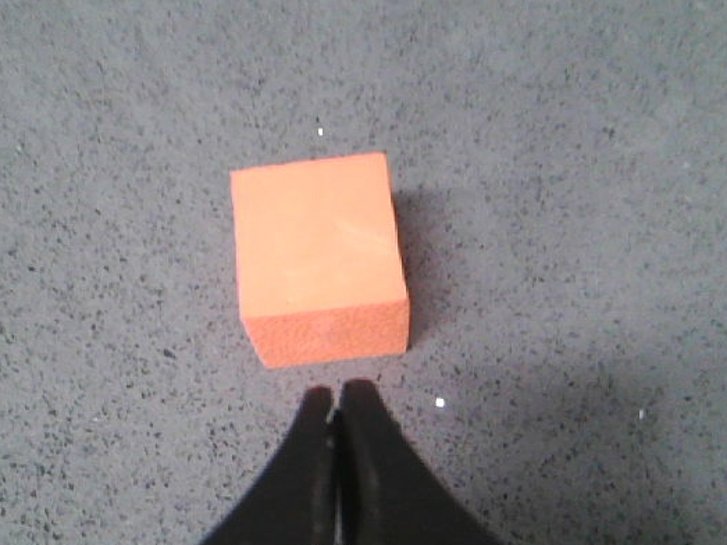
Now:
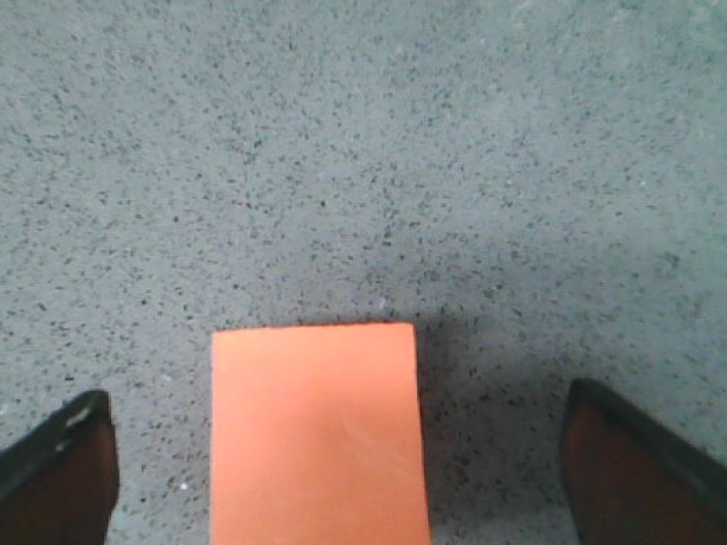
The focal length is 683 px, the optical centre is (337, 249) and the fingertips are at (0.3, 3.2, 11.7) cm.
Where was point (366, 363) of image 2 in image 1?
[349, 181]
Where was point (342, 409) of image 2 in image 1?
[333, 212]
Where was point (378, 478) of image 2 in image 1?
[363, 254]
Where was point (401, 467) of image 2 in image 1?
[380, 246]
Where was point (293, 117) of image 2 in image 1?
[289, 59]
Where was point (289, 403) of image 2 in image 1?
[293, 212]
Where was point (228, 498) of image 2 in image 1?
[251, 274]
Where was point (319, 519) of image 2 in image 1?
[319, 283]
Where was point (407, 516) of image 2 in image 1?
[388, 277]
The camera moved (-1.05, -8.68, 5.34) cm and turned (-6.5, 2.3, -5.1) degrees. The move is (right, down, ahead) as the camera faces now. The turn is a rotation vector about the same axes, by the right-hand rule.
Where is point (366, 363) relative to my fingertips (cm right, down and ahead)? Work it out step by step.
Same point in image 1: (349, 181)
Lens distortion: small
Without the rotation = (349, 181) rotated by (6.5, -2.3, 5.1) degrees = (331, 102)
Parallax in y = 102 - 363 = -261 px
Pixels from centre = 102 - 249 = -147 px
Depth = (focal length * move down - pixels from centre * move ahead) / parallax = (683 * (-8.68) - (-147) * 5.34) / (-261) = (-5928.44 - (-784.98)) / (-261) = -5143.46 / (-261) = 19.7 cm
Right of the camera = (x - centre x) * depth / focal length = (366 - 337) * 19.7 / 683 = 0.8 cm
Down from the camera = (y - centre y) * depth / focal length = (363 - 249) * 19.7 / 683 = 3.3 cm
Offset = (right, down, depth) - fingertips = (0.8, 3.3, 19.7) - (0.3, 3.2, 11.7) = (0.5, 0.1, 8.0) cm
Is that point where the fingertips would close? no
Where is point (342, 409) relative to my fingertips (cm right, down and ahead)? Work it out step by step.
Same point in image 1: (333, 212)
Lens distortion: small
Without the rotation = (333, 212) rotated by (6.5, -2.3, 5.1) degrees = (312, 132)
Parallax in y = 132 - 409 = -277 px
Pixels from centre = 132 - 249 = -117 px
Depth = (focal length * move down - pixels from centre * move ahead) / parallax = (683 * (-8.68) - (-117) * 5.34) / (-277) = (-5928.44 - (-624.78)) / (-277) = -5303.66 / (-277) = 19.1 cm
Right of the camera = (x - centre x) * depth / focal length = (342 - 337) * 19.1 / 683 = 0.1 cm
Down from the camera = (y - centre y) * depth / focal length = (409 - 249) * 19.1 / 683 = 4.5 cm
Offset = (right, down, depth) - fingertips = (0.1, 4.5, 19.1) - (0.3, 3.2, 11.7) = (-0.2, 1.3, 7.4) cm
Is that point where the fingertips would close? no
